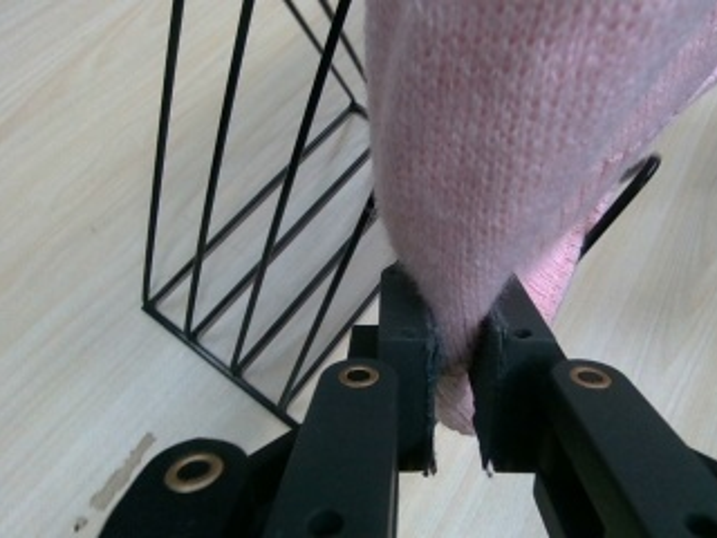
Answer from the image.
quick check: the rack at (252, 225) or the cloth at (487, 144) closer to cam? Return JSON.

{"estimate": "cloth"}

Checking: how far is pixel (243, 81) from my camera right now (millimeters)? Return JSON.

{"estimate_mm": 351}

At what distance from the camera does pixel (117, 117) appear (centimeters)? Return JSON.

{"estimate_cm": 33.3}

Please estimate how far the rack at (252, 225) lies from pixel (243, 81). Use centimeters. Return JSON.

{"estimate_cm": 11.5}

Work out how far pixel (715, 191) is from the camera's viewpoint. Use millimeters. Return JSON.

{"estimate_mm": 337}

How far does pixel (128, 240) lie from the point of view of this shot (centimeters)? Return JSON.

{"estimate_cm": 29.9}

